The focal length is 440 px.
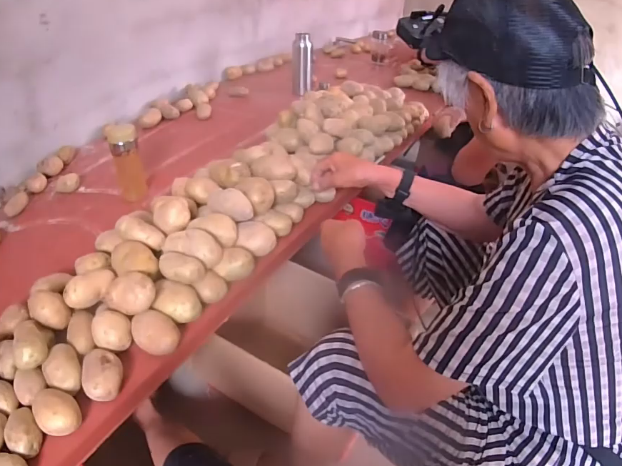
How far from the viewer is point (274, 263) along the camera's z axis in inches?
30.80

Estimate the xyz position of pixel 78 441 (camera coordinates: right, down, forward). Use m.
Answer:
(-0.302, 0.266, 0.468)

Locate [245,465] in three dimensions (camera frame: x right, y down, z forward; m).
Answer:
(-0.126, 0.465, 0.792)

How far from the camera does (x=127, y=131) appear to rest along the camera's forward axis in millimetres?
822

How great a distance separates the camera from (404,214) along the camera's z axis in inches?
31.96

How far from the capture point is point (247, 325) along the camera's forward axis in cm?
112.8

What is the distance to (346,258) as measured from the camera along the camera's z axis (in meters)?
0.634

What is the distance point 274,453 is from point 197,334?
1.142 ft

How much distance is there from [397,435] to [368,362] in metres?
0.112

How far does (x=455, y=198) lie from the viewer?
31.65 inches

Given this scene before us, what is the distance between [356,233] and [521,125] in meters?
0.308

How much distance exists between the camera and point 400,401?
513 millimetres

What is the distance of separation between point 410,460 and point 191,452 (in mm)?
342

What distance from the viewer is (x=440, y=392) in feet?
1.676

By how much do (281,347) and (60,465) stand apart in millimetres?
695

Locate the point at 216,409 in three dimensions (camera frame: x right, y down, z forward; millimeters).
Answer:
(-213, 403, 934)

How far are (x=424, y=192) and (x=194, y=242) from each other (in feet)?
1.383

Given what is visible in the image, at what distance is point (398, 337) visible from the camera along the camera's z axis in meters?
0.524
